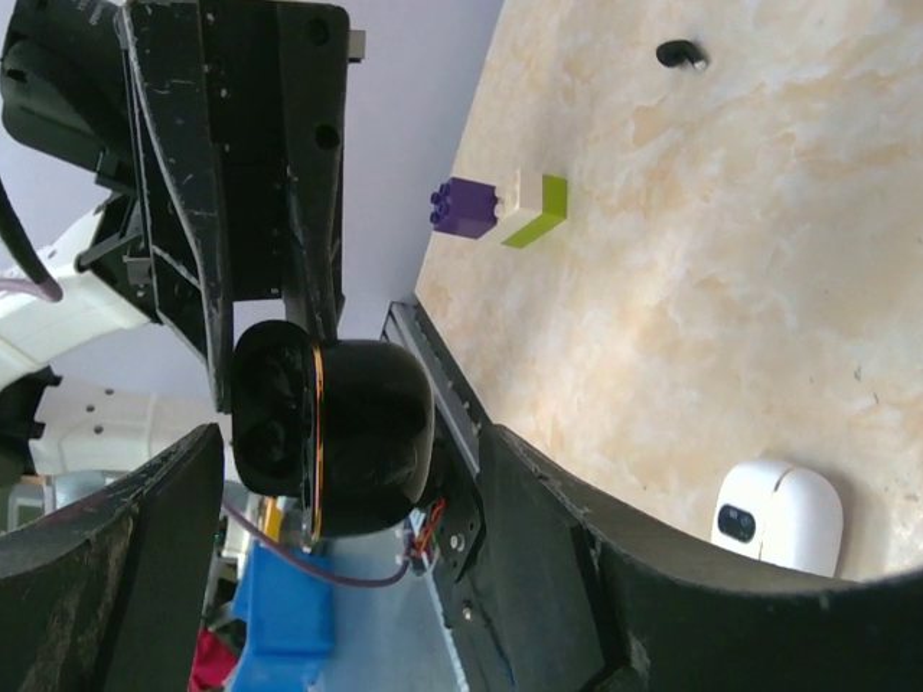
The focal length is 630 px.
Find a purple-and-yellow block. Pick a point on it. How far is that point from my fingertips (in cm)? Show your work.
Where the fingertips would meet: pixel (352, 436), depth ≈ 14.9 cm
Purple-and-yellow block: pixel (499, 209), depth ≈ 46.1 cm
Ahead = object depth − fingertip depth = 46.1 − 14.9 = 31.2 cm
Right of the fingertips ≈ 10.0 cm
Down from the fingertips ≈ -12.4 cm
Straight-line distance = √(ahead² + right² + down²) = √(31.2² + 10.0² + (-12.4)²) = 35.0 cm
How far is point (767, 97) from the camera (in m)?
0.290
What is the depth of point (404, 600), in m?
0.610
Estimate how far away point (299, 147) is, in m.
0.188
